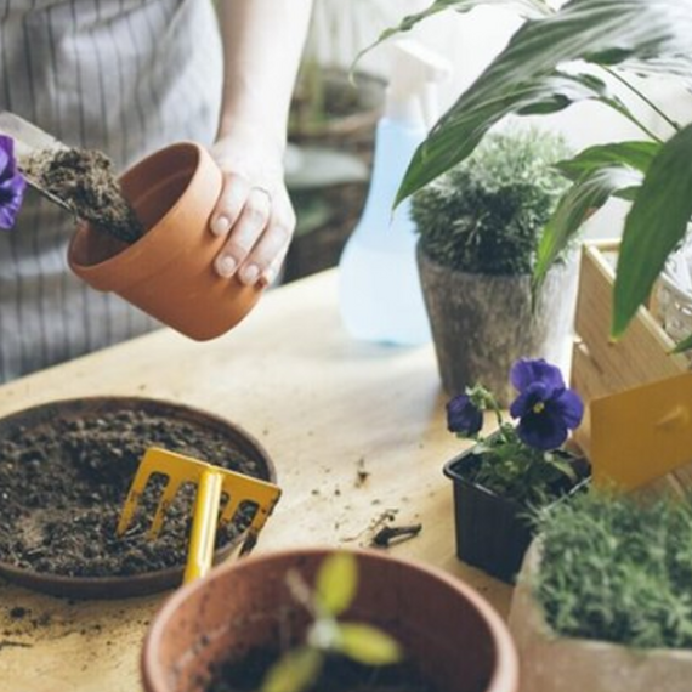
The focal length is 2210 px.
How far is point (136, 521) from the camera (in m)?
1.49
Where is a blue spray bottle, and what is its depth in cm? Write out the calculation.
Position in the image: (383, 231)
Endpoints: (374, 341), (415, 44)
Size in pixels = sqrt((415 - 374)**2 + (341 - 44)**2) = 300 px
Actual size ~ 24.0 cm
Distance = focal length * actual size / size in pixels = 2210 * 24.0 / 300 = 176.8 cm
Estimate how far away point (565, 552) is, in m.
1.24
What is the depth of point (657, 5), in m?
1.25
